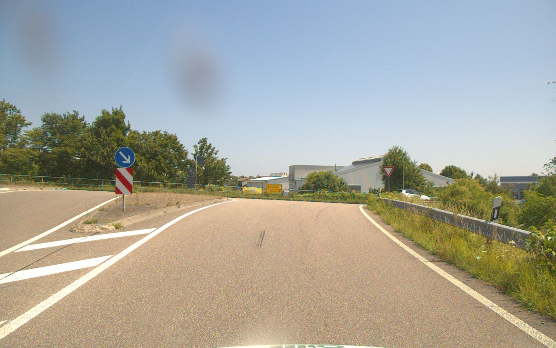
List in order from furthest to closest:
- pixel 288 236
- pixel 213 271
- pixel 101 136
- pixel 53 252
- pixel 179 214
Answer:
pixel 101 136, pixel 179 214, pixel 288 236, pixel 53 252, pixel 213 271

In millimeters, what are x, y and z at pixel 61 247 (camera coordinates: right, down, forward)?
(-4085, 1343, 8654)

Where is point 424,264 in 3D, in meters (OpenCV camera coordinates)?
(2.53, 1.59, 8.34)

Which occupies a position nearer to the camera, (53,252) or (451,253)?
(53,252)

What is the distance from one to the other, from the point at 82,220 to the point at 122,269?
21.7 feet

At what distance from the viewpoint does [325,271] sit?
728 centimetres

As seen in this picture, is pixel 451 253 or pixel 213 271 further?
pixel 451 253

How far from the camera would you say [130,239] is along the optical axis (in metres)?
9.92

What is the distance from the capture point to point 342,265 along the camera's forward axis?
7.83 meters

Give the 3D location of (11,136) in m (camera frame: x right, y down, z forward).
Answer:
(-32.31, -3.97, 55.67)

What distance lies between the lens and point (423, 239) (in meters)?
10.8

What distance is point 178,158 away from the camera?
5524 cm

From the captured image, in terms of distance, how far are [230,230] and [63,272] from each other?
17.4ft

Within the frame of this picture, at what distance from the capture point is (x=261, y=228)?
12346 millimetres

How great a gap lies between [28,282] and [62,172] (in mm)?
49776

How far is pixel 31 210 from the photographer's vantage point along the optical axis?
1536 centimetres

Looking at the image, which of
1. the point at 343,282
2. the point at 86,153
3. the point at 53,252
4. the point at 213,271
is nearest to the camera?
the point at 343,282

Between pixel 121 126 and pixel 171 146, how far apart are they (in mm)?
6581

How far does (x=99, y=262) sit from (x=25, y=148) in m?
51.5

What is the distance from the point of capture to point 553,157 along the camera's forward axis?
13.9 metres

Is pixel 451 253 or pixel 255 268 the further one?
pixel 451 253

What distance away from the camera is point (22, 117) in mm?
52622

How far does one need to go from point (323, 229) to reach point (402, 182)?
46740 millimetres
